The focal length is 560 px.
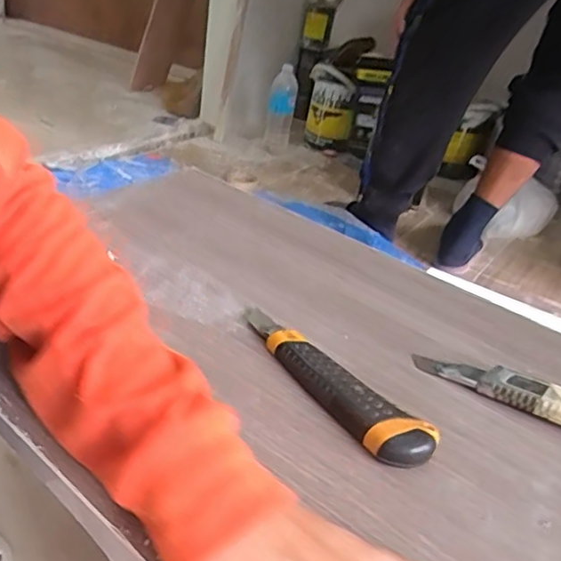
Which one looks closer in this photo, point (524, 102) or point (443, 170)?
point (524, 102)

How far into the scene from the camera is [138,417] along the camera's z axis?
0.843 feet

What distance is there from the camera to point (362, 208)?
1.28 meters

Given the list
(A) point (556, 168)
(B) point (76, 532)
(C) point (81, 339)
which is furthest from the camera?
(A) point (556, 168)

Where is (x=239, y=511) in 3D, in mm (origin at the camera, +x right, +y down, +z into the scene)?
(-18, 103, 243)

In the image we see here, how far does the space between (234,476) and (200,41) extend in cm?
198.8

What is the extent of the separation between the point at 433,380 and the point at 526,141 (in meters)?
0.95

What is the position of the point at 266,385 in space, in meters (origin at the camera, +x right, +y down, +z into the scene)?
(-0.011, 0.073, 0.389)

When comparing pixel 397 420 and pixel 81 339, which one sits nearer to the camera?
pixel 81 339

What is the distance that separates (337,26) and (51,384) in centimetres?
209.2

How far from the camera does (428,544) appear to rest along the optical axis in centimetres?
30.1

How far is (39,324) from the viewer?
289mm

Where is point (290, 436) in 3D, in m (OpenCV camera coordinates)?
(0.005, 0.099, 0.352)

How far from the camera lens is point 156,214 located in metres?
0.59

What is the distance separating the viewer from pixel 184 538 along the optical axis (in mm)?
231

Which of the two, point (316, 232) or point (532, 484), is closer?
point (532, 484)

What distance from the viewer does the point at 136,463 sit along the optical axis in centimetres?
24.8

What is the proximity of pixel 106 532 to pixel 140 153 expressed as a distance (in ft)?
5.11

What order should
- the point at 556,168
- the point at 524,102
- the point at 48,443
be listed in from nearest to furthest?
the point at 48,443, the point at 524,102, the point at 556,168

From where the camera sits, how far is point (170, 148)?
179.8 centimetres

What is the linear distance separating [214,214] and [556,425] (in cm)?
37.8

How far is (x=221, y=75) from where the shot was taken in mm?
1905
